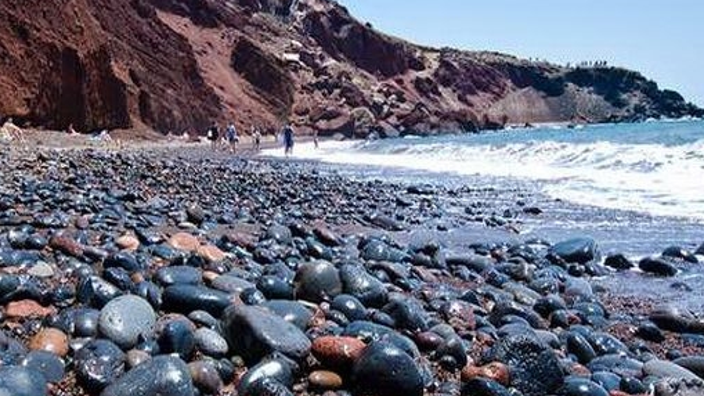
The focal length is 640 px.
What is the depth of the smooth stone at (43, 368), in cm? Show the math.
Edges: (27, 352), (63, 378)
Real span ≈ 20.9 cm
Span in the image = sqrt((63 - 27)^2 + (378 - 352)^2) = 44 px
Distance = focal length * real span / span in the image = 640 * 20.9 / 44 = 304.0 cm
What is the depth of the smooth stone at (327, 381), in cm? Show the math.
Edges: (307, 380), (343, 380)
Real span ≈ 18.2 cm
Span in the image = 343 - 307 = 36 px
Distance = focal length * real span / span in the image = 640 * 18.2 / 36 = 323.6 cm
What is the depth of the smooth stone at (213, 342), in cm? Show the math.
Edges: (194, 342), (227, 342)
Real span ≈ 17.9 cm
Span in the image = 227 - 194 = 33 px
Distance = focal length * real span / span in the image = 640 * 17.9 / 33 = 347.2 cm
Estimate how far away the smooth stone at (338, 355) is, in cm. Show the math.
Edges: (311, 346), (366, 346)
Real span ≈ 29.6 cm
Span in the image = 366 - 311 = 55 px
Distance = focal length * real span / span in the image = 640 * 29.6 / 55 = 344.4 cm
